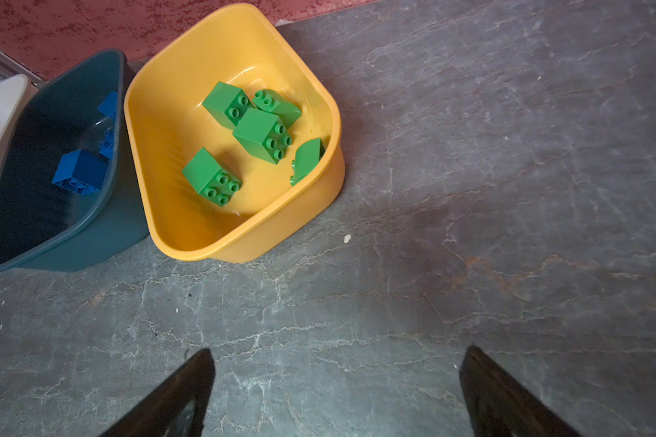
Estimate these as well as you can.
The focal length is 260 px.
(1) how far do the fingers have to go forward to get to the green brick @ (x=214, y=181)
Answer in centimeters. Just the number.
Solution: 16.5
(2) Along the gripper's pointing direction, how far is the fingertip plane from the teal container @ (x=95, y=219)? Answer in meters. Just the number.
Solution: 0.137
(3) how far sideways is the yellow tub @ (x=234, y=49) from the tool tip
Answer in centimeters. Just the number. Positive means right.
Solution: -11.3
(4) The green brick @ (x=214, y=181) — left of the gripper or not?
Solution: Yes
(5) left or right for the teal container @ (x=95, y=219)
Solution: left
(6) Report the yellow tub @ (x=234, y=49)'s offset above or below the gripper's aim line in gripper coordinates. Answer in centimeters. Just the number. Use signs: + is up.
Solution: 12.0
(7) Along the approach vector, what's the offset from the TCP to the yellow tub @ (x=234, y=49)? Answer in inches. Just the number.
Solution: 11.4
